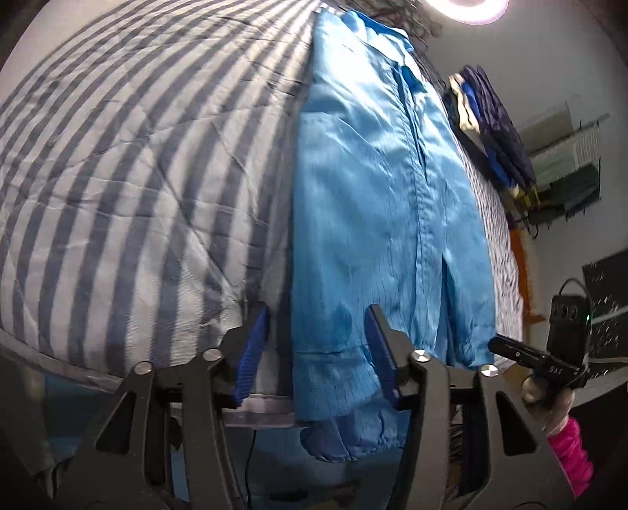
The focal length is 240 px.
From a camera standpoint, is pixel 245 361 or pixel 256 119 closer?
pixel 245 361

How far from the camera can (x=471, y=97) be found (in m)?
0.435

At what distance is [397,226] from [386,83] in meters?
0.240

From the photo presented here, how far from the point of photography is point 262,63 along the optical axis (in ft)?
0.574

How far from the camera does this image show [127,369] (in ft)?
0.245

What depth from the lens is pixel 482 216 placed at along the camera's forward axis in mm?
398

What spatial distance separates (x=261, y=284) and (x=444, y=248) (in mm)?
181

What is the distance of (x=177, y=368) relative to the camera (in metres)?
0.070

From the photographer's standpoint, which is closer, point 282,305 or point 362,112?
point 282,305

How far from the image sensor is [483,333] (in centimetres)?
21.6

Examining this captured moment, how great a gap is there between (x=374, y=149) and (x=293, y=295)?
0.517 feet

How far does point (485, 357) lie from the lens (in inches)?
8.24

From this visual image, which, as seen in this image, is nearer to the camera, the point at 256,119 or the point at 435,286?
the point at 256,119

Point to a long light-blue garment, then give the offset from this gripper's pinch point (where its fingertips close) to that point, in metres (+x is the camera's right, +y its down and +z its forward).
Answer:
[372,204], offset (0.044, -0.068, 0.051)

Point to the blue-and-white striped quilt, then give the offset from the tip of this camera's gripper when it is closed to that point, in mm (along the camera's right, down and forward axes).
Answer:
(117,165), offset (-106, -79, -37)

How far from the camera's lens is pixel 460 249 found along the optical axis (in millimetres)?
243

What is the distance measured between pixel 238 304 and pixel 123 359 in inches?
2.60

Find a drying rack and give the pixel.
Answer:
(568, 177)

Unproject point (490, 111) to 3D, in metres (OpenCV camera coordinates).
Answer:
(0.417, -0.326, 0.400)

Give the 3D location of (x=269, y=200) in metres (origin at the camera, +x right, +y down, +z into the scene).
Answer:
(-0.027, -0.028, 0.142)
